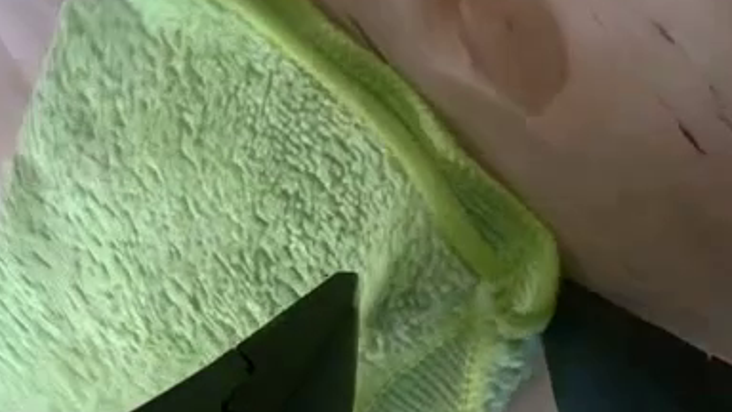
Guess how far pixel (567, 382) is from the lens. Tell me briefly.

Pixel (567, 382) sits 93 millimeters from the camera.

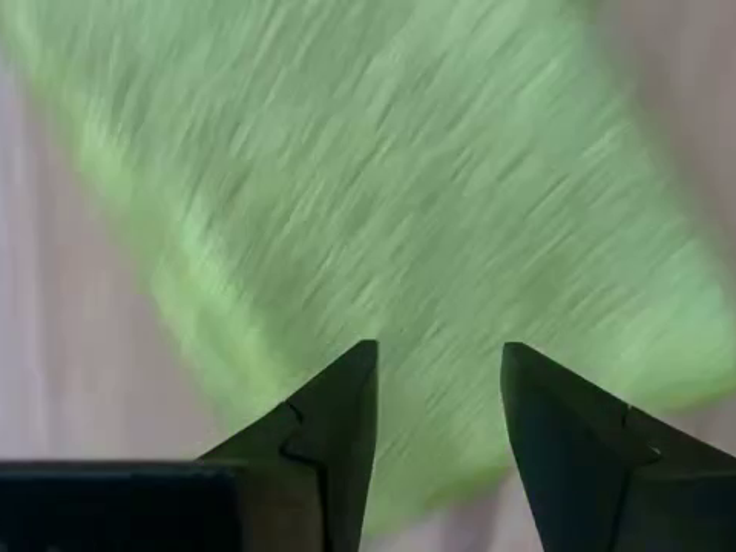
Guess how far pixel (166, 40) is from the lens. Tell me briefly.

Pixel (166, 40) sits 142 millimeters from the camera.

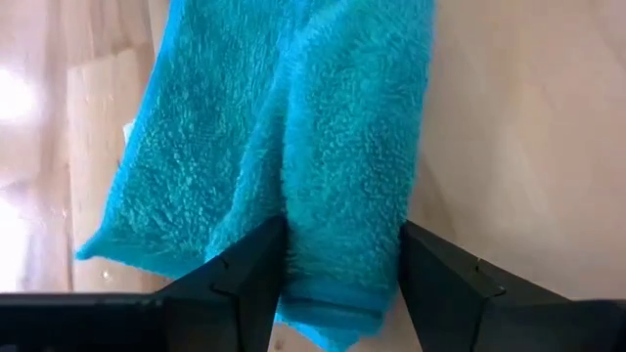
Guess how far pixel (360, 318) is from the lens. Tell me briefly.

Pixel (360, 318) sits 94 millimeters from the camera.

